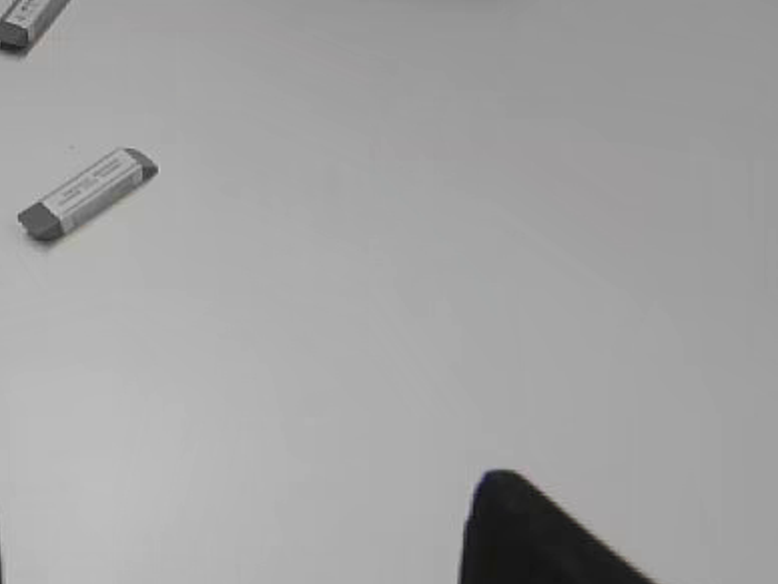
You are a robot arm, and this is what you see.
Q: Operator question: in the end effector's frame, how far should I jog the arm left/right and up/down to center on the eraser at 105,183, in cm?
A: 5.0 cm to the left, 3.6 cm down
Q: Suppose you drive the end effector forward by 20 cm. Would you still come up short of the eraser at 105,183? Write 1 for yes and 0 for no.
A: 1
